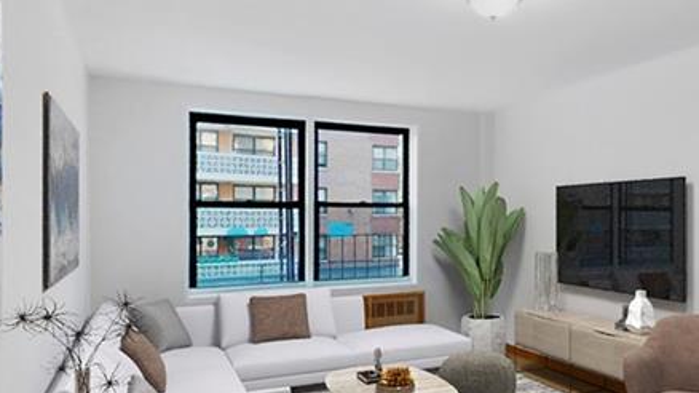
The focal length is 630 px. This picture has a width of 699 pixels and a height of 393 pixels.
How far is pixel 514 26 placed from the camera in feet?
11.9

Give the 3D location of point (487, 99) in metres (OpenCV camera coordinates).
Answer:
(1.37, -0.93, 5.94)

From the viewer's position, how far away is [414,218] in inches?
252

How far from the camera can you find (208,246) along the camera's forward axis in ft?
20.2

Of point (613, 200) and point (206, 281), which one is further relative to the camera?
point (206, 281)

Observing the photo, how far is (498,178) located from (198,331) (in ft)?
10.3

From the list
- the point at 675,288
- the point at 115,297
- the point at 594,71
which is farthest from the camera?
the point at 115,297

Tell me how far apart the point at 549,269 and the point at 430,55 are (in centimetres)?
219

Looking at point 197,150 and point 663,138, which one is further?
point 197,150

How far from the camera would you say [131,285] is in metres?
5.74

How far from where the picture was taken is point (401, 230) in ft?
21.4

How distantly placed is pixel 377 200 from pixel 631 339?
10.4 feet

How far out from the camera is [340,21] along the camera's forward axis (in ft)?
12.2

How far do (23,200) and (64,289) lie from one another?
4.65 ft

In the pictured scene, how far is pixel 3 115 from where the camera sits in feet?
6.99

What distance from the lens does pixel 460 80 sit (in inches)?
202

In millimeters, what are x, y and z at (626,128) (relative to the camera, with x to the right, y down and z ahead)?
(2116, -526, 4454)

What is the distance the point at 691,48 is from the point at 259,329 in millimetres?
3909

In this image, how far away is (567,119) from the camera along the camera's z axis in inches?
205

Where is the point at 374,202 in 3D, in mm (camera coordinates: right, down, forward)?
(318, 58, 6490)

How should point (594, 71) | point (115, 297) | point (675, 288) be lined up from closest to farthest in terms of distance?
point (675, 288) < point (594, 71) < point (115, 297)

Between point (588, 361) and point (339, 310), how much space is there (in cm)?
232

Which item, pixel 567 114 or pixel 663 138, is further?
pixel 567 114
